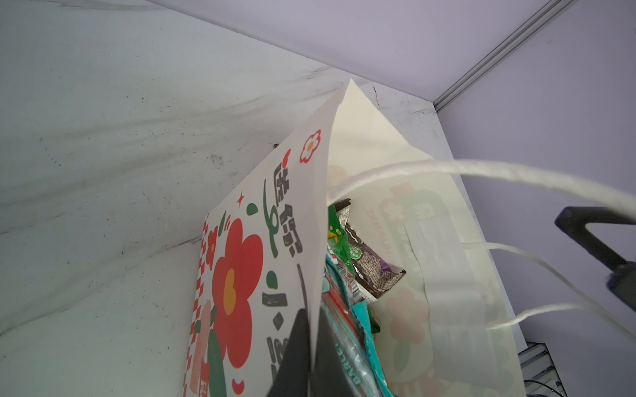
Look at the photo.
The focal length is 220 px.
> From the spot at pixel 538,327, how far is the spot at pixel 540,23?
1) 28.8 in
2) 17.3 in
1)
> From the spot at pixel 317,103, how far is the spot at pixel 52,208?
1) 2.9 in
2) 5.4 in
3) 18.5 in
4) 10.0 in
3)
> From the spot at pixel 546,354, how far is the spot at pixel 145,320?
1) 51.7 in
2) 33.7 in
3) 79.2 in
2)
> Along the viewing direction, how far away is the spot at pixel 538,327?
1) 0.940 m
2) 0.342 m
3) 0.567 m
3)
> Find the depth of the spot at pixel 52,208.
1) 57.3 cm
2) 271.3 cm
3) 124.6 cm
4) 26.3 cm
4)
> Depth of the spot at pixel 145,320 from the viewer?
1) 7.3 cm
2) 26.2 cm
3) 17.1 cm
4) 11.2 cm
2)
